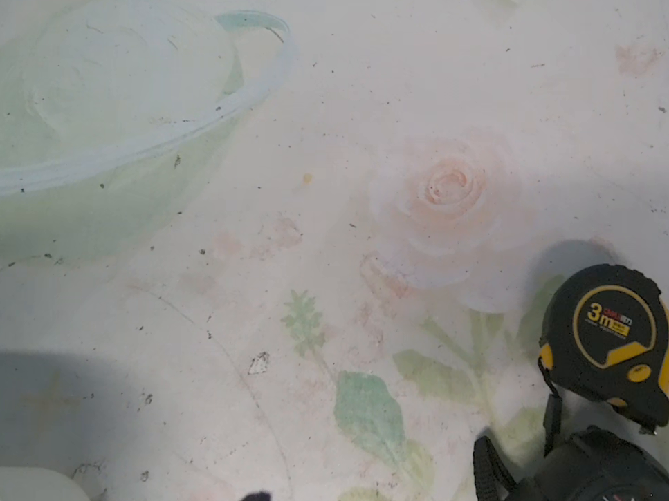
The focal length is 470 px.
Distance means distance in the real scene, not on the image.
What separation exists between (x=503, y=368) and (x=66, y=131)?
12.40 inches

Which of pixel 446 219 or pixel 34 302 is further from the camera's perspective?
pixel 34 302

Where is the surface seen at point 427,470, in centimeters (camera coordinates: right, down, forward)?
(4.8, 10.5, 23.4)

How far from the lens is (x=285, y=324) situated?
0.276m

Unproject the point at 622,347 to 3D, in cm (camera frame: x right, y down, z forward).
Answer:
(13.5, 4.3, 19.5)

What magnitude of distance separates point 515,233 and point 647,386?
104mm

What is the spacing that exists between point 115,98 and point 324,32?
0.479 ft

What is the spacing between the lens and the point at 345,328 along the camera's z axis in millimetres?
267

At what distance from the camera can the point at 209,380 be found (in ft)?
0.909

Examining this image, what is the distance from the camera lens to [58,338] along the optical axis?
1.009ft

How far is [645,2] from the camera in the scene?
0.285m

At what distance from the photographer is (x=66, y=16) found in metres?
0.392

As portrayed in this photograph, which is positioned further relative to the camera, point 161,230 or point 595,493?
point 161,230

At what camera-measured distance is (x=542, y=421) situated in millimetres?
225

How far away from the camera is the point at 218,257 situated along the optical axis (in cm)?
30.0

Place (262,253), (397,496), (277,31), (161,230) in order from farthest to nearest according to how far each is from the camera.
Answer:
(277,31), (161,230), (262,253), (397,496)

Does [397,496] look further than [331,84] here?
No

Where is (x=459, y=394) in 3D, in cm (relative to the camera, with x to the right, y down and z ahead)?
(6.7, 7.2, 24.0)

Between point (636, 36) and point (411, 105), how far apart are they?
0.161 metres

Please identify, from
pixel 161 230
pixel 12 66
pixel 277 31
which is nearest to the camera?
pixel 161 230

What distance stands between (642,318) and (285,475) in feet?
0.631

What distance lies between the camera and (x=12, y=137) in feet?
1.195

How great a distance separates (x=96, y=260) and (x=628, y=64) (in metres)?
0.355
